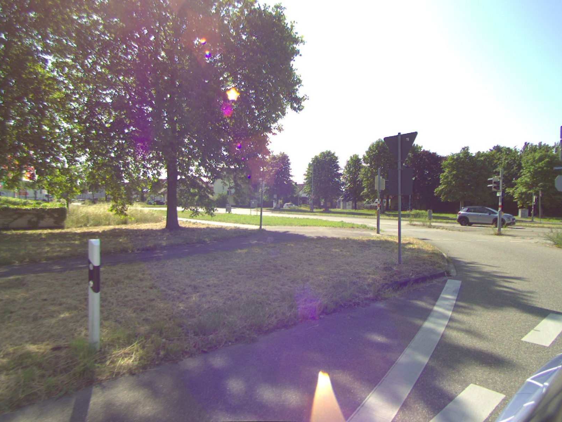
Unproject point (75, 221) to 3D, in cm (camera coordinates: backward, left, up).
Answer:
(-2313, 1414, -71)

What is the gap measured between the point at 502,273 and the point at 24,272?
10813 mm

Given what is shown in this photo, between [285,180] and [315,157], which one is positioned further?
[285,180]

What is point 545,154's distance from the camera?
174ft

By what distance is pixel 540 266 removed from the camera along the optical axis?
9.34 m

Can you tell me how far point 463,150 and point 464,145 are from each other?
2.79ft

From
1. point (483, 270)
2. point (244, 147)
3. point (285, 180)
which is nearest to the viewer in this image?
point (483, 270)

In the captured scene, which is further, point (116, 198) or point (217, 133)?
point (116, 198)

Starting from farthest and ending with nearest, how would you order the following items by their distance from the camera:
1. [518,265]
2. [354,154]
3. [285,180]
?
[354,154]
[285,180]
[518,265]

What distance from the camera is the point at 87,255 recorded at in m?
10.2

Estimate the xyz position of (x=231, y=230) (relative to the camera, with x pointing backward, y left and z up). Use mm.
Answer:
(-19402, 2795, -1057)

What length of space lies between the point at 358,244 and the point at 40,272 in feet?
31.7

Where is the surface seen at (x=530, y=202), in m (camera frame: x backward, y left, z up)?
(-54.98, -37.42, 1.33)

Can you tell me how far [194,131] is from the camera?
1561cm

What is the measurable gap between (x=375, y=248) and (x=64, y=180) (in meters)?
18.5

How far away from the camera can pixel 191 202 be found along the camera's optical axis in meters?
21.8

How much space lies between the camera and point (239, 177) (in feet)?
67.3

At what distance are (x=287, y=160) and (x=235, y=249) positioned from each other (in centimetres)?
5939

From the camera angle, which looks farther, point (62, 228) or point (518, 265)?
point (62, 228)

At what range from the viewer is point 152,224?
24.5 m

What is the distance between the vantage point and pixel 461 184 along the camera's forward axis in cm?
5255

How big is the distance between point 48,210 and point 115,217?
16.5 feet

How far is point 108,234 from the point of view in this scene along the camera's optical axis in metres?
17.9
